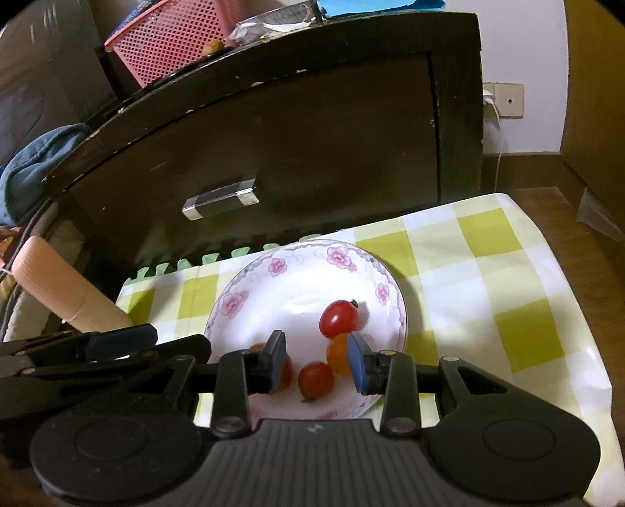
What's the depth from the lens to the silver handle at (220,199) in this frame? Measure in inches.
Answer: 11.3 inches, roughly.
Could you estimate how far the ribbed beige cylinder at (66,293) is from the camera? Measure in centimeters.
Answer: Depth: 23.5 centimeters.
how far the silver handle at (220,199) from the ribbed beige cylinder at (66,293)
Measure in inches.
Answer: About 8.3 inches.
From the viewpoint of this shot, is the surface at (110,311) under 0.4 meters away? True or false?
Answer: true
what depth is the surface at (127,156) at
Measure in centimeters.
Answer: Its depth is about 25.8 centimeters.
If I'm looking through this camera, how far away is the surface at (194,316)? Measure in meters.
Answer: The camera is 0.326 meters from the surface at (194,316).
